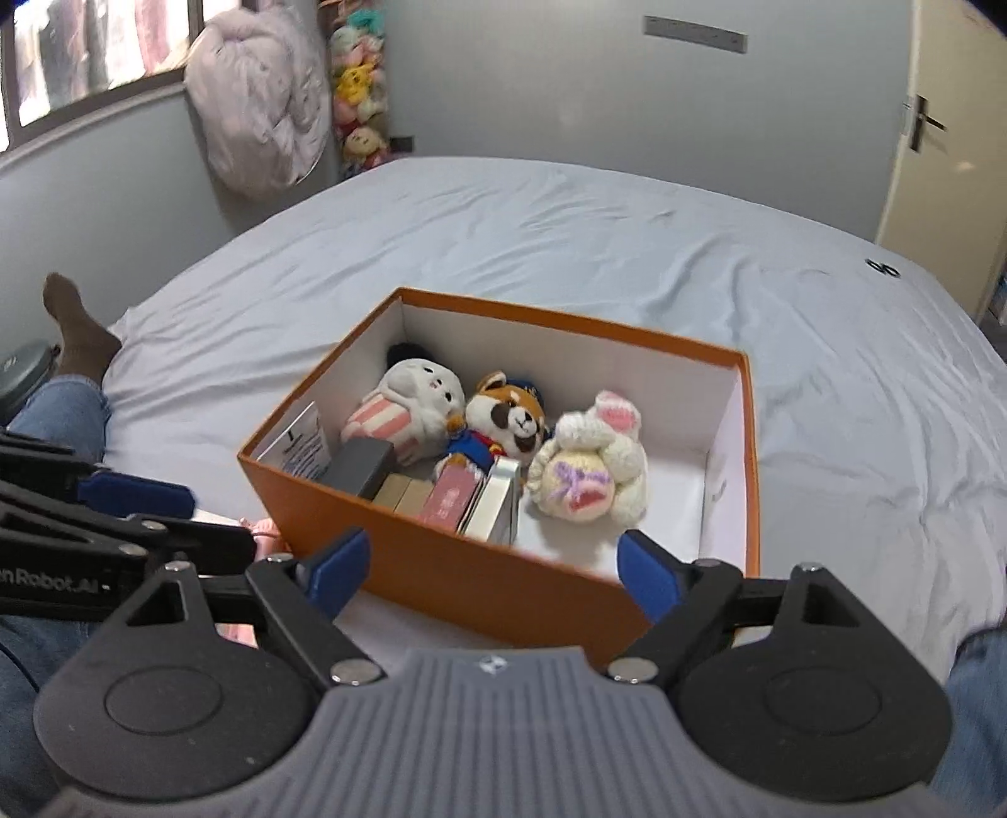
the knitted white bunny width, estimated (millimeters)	77
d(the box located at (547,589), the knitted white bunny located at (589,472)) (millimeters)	105
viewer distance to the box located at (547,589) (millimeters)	217
